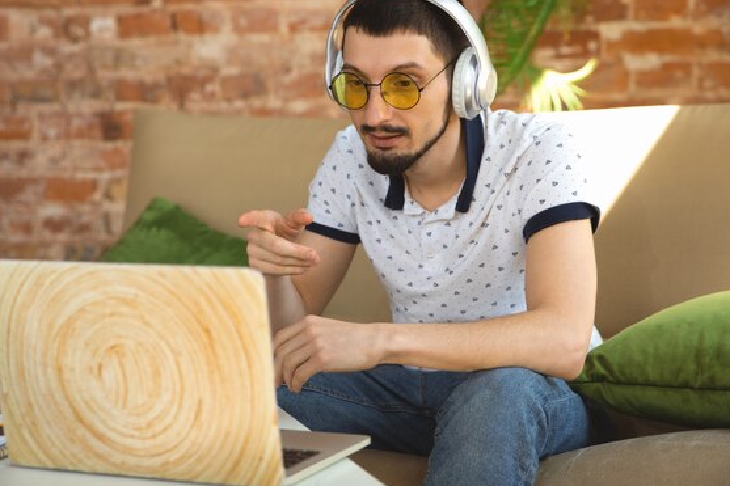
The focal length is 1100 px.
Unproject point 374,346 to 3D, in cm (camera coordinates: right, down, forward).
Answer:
(1, 14, 148)

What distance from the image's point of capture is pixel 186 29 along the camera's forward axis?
3230mm

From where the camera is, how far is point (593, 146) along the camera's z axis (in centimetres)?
225

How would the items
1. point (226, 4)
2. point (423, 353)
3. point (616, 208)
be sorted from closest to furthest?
point (423, 353) < point (616, 208) < point (226, 4)

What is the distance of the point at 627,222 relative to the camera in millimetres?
2184

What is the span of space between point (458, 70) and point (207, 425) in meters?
0.91

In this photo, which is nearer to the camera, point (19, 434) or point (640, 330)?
point (19, 434)

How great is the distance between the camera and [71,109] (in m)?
3.29

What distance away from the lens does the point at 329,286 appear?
2.04 m

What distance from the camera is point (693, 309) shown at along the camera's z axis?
179 centimetres

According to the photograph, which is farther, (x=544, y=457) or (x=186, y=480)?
(x=544, y=457)

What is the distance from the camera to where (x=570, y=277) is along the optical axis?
5.38 feet

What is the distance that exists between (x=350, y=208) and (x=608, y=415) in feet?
1.93

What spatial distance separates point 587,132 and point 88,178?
167 centimetres

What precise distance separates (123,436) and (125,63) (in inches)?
91.8

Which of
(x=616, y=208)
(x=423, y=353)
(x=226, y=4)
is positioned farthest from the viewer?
(x=226, y=4)

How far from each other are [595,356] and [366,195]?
495 millimetres

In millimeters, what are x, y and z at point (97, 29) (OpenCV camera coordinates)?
(-798, -637, 3261)

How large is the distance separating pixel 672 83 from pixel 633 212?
1035 mm

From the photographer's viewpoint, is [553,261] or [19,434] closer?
[19,434]

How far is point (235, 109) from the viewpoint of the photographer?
3.26 metres

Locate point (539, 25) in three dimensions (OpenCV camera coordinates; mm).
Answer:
(478, -596, 3007)

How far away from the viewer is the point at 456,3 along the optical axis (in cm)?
177
